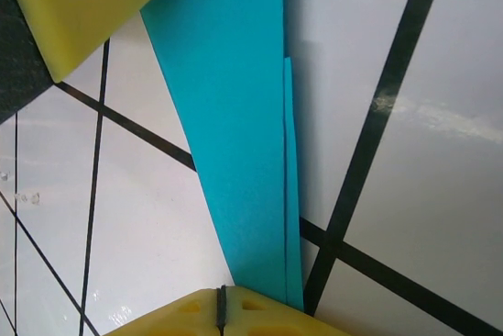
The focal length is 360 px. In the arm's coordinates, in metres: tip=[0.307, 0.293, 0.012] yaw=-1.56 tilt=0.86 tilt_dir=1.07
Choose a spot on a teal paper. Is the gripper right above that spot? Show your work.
Teal paper: at (213, 22)
Going straight down, the gripper lands at: (236, 303)
Error right in the picture ≈ 0.001 m
Error up in the picture ≈ 0.071 m
Picture right, in the arm's axes = (cos(yaw), sin(yaw)) = (cos(-1.56), sin(-1.56)) = (0.011, -1.000)
Picture up, in the arm's axes = (-sin(yaw), cos(yaw)) = (1.000, 0.011)
Move = error right · picture right + error up · picture up = 0.001 · (0.011, -1.000) + 0.071 · (1.000, 0.011) = (0.071, 0.000) m
Target = tip + move = (0.307, 0.293) + (0.071, 0.000) = (0.378, 0.293) m
Distance to move = √(0.071² + 0.000²) = 0.071 m
Lined up (within 0.02 m)? 0.071 ≥ 0.02, so no
